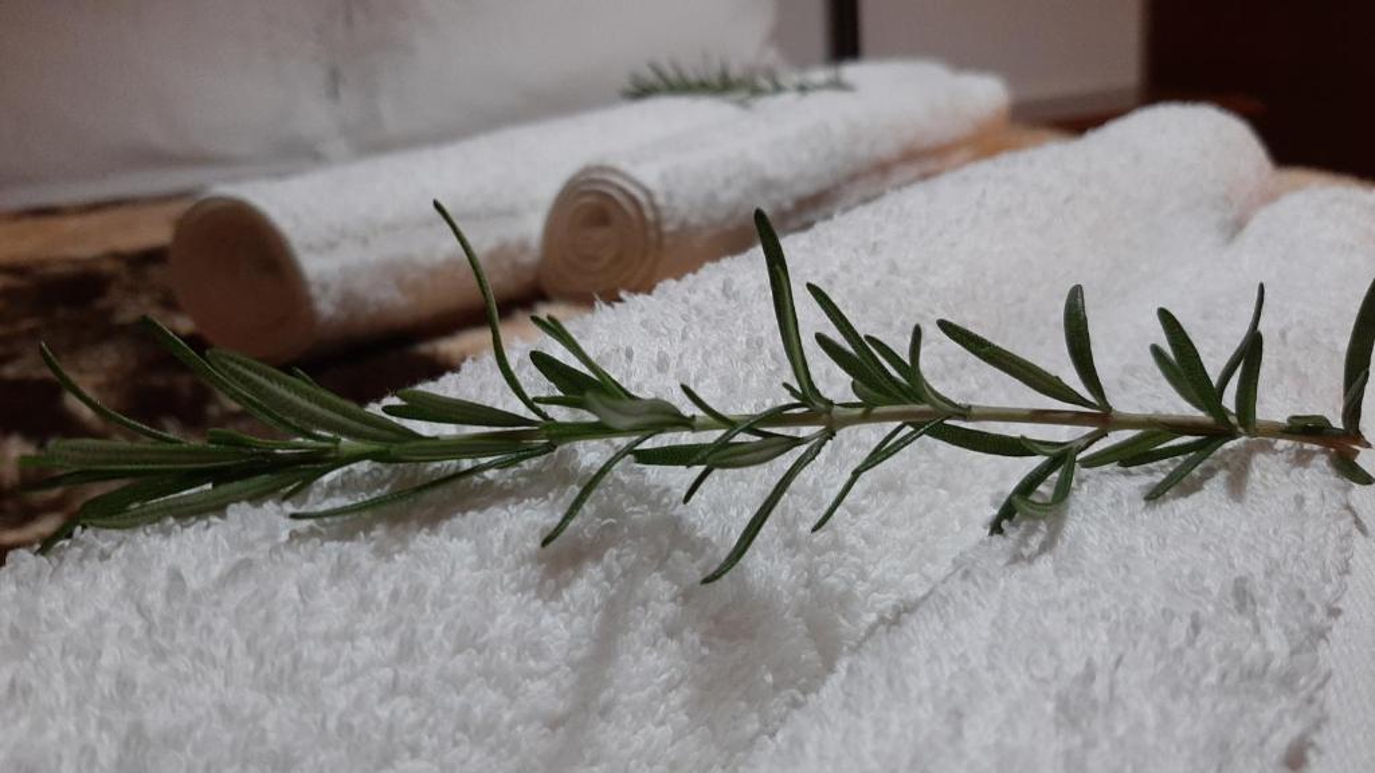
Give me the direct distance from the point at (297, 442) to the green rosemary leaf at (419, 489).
1.5 centimeters
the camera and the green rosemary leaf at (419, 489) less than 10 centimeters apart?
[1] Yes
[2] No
2
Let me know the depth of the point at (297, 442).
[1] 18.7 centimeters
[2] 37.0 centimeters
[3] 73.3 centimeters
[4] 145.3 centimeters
1
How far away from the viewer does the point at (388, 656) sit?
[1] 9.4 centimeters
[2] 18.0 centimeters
2
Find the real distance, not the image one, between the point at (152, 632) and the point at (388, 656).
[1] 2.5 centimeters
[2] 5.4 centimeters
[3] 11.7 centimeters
1
